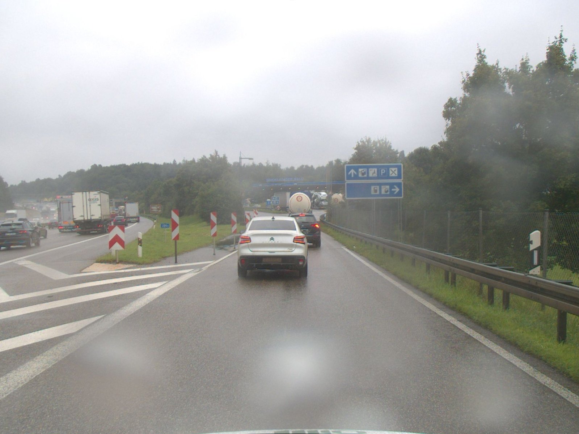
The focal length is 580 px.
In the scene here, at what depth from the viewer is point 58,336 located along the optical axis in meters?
7.35

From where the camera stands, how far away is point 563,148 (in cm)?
1817

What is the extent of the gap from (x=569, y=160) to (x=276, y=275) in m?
9.75

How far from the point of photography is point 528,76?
20.1 meters

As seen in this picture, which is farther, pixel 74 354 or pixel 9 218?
pixel 9 218

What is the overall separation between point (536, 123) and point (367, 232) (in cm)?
1396

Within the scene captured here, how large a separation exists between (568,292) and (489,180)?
442 inches

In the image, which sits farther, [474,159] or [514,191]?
[474,159]

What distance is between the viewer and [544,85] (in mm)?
18842

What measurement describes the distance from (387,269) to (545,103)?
710cm

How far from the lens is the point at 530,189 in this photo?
757 inches

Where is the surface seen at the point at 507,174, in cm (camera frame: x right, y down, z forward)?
(674, -125, 1808)

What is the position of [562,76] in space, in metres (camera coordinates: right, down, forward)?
(8.60, -4.20, 18.34)

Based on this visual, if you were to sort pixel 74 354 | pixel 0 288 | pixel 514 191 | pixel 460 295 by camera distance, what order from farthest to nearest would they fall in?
pixel 514 191 → pixel 0 288 → pixel 460 295 → pixel 74 354

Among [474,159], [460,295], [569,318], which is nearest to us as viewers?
[569,318]

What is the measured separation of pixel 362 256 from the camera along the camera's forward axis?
22364 millimetres

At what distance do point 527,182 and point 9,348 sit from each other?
16.2 metres

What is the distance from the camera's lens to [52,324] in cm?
792

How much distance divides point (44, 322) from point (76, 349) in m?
1.90

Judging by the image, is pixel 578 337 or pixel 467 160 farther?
pixel 467 160

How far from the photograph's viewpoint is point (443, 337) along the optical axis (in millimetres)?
7489

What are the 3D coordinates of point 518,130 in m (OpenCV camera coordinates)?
(7.37, -2.65, 18.80)

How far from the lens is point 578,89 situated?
19506 mm
